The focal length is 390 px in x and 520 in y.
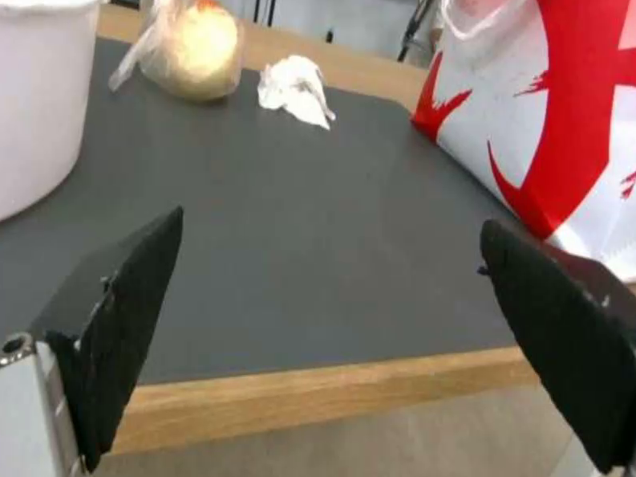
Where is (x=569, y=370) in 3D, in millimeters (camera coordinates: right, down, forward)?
(57, 23, 91)

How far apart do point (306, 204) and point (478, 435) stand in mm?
1256

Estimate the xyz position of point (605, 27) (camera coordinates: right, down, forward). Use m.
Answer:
(0.226, -0.124, 0.313)

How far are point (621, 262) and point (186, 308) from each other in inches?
14.75

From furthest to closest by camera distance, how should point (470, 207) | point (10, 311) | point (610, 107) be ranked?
point (470, 207) > point (610, 107) > point (10, 311)

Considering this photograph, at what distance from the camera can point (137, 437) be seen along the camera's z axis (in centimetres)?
16.3

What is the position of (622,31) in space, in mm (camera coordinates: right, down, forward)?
(235, -120, 308)

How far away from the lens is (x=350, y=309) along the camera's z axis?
0.800 ft

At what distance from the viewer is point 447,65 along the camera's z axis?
1.550 ft

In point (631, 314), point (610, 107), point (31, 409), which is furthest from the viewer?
point (610, 107)

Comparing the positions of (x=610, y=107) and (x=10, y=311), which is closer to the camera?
(x=10, y=311)

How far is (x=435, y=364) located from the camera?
23.4 centimetres

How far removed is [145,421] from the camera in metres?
0.162

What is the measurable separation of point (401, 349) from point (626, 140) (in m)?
0.245

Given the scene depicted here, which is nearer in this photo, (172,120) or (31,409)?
(31,409)

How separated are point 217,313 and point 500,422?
1455mm

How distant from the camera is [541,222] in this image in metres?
0.380

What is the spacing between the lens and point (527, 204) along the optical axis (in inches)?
15.37

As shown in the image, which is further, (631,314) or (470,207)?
(470,207)

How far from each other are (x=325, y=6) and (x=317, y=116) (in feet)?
11.464

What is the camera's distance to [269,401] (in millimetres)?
186

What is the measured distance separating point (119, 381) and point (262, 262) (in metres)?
0.162

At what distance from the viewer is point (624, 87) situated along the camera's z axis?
316 millimetres
